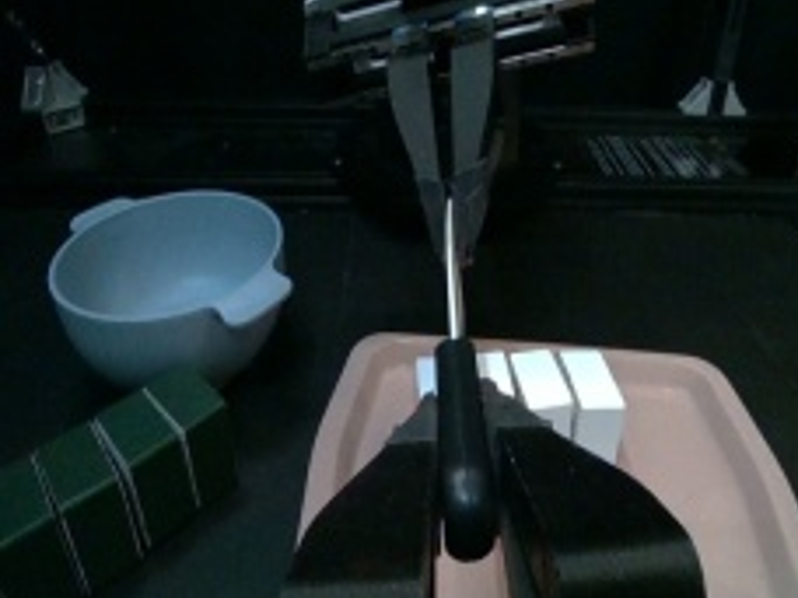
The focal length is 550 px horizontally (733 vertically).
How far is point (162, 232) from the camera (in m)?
0.34
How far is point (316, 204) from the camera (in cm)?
46.5
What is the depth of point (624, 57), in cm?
64.1
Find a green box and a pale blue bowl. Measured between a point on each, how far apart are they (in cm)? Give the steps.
Green box: at (106, 494), depth ≈ 20.4 cm
Pale blue bowl: at (159, 271), depth ≈ 33.9 cm
Offset across the image ≈ 9.1 cm
Depth offset = 33.9 - 20.4 = 13.5 cm
Distance = √(offset across the image² + depth offset²) = √(9.1² + 13.5²) = 16.3 cm
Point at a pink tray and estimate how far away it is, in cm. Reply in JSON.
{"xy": [750, 494], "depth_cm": 25.4}
